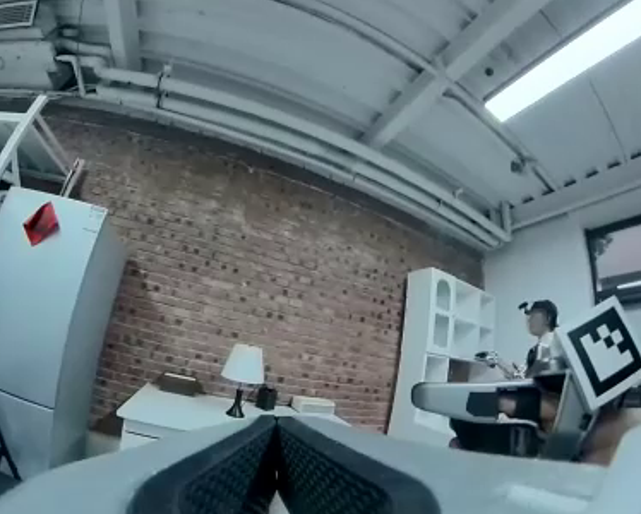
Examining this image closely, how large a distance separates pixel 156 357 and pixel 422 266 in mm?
2375

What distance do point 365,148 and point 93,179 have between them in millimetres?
1943

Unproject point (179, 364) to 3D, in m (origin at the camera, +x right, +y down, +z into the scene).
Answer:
(-0.853, 0.649, 1.336)

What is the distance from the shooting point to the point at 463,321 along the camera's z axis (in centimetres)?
214.6

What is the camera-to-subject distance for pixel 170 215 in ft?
5.097

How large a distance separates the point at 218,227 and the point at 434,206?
74.65 inches

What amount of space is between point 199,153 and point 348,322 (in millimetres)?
1718

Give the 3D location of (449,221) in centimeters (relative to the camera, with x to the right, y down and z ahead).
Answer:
(133.8, -37.8, 263.9)

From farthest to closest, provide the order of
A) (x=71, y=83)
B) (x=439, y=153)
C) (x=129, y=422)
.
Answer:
(x=439, y=153) > (x=71, y=83) > (x=129, y=422)

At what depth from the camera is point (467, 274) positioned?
285.1cm

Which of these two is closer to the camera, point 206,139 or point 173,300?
point 173,300

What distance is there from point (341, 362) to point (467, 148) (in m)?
2.140

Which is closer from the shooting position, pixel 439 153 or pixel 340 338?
pixel 340 338

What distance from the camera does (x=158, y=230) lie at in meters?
1.491

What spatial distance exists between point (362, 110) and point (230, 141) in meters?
1.073

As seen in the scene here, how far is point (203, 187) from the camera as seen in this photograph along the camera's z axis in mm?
1711

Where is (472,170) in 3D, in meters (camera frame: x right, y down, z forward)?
(1.504, -0.868, 2.442)

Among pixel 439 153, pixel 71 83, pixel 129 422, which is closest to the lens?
pixel 129 422

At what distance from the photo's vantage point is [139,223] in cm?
144.5

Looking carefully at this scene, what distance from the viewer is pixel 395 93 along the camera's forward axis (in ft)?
6.013

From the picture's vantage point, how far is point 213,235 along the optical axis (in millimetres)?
1654

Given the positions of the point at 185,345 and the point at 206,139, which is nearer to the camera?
the point at 185,345

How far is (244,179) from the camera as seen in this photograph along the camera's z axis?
1874 millimetres
